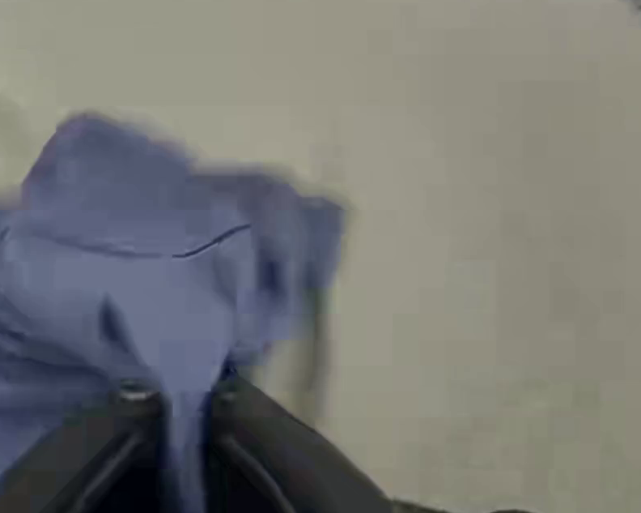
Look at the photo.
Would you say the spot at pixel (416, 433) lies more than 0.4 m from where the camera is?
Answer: No.
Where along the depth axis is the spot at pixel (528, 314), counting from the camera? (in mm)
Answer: ~282 mm.
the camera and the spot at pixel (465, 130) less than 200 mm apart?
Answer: No.
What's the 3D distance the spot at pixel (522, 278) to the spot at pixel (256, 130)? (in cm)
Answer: ~20.4 cm.
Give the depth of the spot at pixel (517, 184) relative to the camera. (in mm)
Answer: ~349 mm.
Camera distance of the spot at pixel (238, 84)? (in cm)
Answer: ~31.8 cm.
